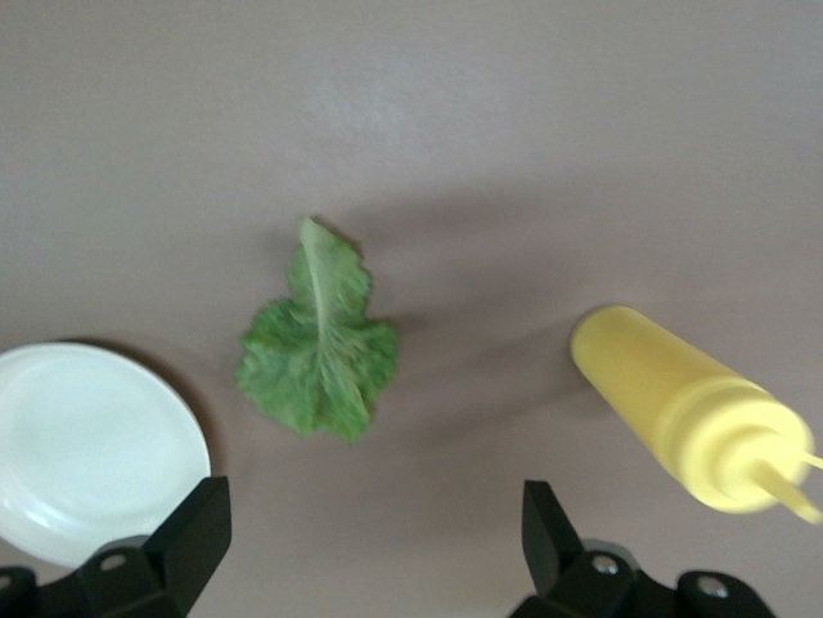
From the camera's view, which side of the leaf faces away from the bottle @ [736, 447], left or right, so a sideways reach there won't hit the bottle @ [736, 447]?
A) right
B) left
-> B
In standard image pixel coordinates, would the check x(the bottle @ [736, 447]) < x(the leaf) pass?
A) no
B) yes
-> A
With only the camera's flash lighting them and equally reflective surfaces, which should I tell someone will look brighter, the leaf or the bottle @ [736, 447]?
A) the leaf
B) the bottle
-> B
In the picture, is moving to the plate @ [104, 451] from the centre a move away from or towards the left edge?
A) towards
B) away from
-> A
